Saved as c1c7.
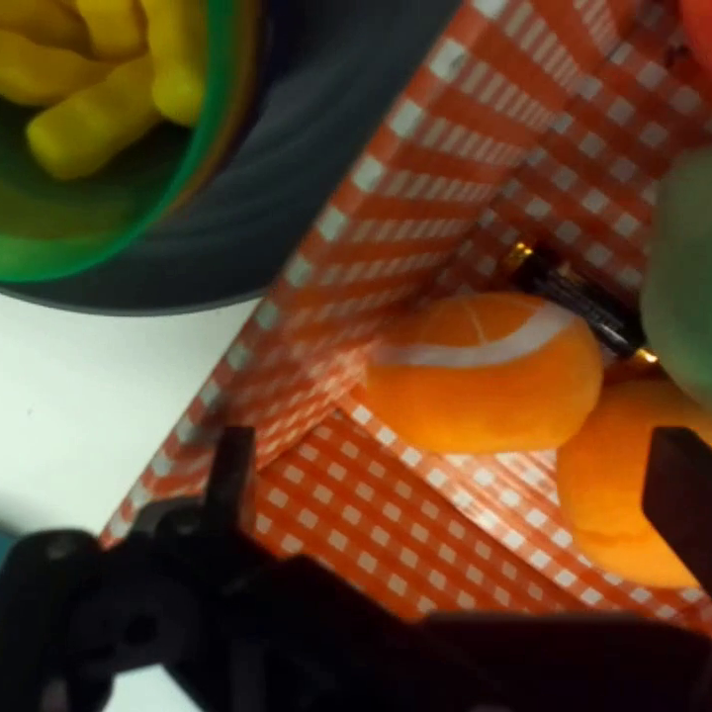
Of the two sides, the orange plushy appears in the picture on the right.
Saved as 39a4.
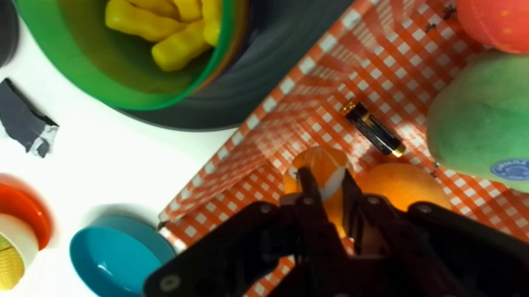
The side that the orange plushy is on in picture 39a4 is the right.
